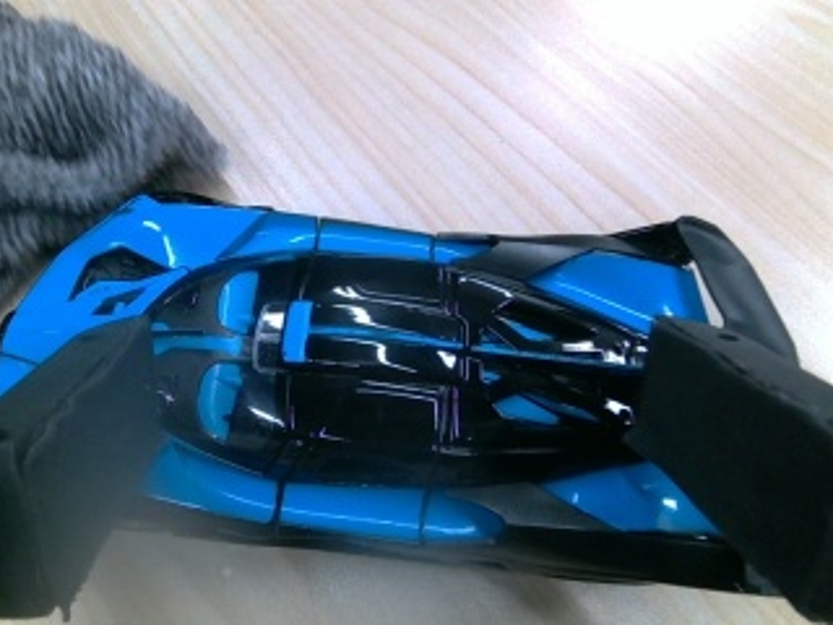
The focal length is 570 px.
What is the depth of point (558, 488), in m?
0.094
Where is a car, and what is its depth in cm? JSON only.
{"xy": [396, 371], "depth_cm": 9.7}
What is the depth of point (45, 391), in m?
0.066
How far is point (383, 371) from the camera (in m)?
0.097
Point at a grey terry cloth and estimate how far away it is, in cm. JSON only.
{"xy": [11, 147], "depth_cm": 12.8}
